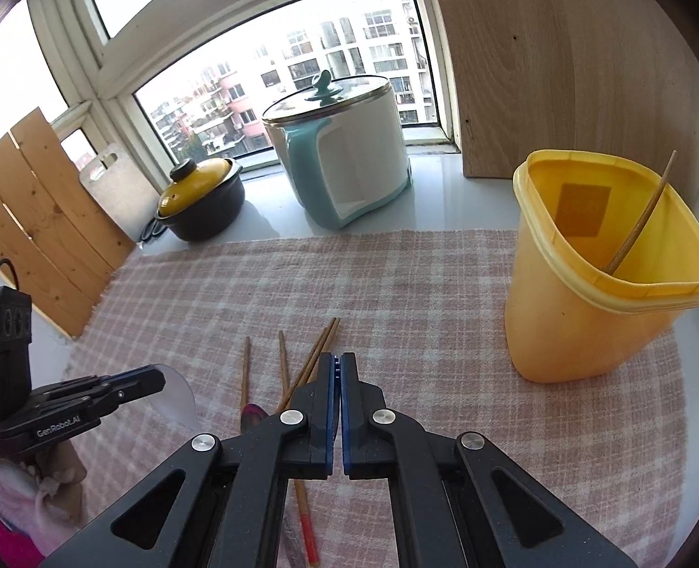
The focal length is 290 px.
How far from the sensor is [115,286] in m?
0.44

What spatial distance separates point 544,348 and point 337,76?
50.3 centimetres

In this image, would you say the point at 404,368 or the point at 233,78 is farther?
the point at 233,78

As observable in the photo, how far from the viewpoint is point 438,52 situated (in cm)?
30.3

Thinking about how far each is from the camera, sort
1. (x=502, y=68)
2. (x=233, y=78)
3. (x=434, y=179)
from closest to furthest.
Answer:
(x=502, y=68), (x=434, y=179), (x=233, y=78)

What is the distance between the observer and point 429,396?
20.5 cm

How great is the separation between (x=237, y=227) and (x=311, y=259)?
0.18 meters

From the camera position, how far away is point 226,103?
46.5 centimetres

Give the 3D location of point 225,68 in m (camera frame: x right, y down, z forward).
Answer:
(-0.235, -0.422, 0.398)

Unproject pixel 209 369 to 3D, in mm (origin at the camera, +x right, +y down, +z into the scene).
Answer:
(-150, 91, 269)

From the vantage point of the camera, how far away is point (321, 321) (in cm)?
27.4

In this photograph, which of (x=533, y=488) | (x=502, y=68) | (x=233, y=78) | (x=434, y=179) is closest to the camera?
(x=533, y=488)

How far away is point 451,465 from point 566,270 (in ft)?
0.29

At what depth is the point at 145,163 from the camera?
52.0 cm

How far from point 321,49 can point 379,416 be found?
0.53 m

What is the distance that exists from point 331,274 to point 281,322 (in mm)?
75

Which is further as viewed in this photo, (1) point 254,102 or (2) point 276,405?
(1) point 254,102

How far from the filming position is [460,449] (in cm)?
6.3

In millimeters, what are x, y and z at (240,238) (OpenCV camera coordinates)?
(-164, -70, 406)

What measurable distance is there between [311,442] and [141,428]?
31.0 centimetres

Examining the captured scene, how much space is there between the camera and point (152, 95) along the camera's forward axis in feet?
1.42

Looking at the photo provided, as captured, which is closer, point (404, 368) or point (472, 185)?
point (404, 368)

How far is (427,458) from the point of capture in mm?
61
